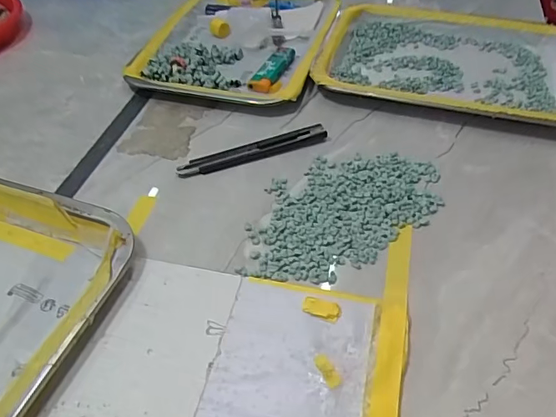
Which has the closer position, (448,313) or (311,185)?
(448,313)

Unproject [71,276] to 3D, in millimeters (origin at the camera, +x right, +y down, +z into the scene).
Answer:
(-146, 48, 331)

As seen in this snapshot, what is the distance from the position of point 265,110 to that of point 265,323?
0.775ft

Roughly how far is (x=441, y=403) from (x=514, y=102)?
328 mm

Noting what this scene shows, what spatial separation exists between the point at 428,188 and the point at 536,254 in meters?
0.092

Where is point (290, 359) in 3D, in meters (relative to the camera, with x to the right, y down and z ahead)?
(0.008, 0.090, 0.281)

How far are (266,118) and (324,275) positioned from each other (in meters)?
0.202

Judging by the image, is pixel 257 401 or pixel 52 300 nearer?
pixel 257 401

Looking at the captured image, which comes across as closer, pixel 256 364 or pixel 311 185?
pixel 256 364

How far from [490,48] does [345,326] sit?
0.421m

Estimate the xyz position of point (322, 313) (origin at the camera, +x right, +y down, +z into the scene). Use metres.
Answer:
(0.028, 0.067, 0.299)

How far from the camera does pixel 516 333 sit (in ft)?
0.962

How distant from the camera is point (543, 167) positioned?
395mm

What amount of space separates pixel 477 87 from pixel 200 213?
316 millimetres

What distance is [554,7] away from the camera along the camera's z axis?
5.293 ft

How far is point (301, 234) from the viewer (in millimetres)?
349

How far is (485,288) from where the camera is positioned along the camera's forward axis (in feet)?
1.042

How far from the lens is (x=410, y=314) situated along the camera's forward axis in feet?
0.985

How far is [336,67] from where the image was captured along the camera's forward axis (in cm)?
51.3

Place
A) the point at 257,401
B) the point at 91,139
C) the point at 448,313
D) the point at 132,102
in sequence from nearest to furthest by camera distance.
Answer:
the point at 257,401, the point at 448,313, the point at 91,139, the point at 132,102

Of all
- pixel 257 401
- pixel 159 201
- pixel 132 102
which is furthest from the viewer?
pixel 132 102

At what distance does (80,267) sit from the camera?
0.336m

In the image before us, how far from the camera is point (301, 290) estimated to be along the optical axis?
12.36 inches
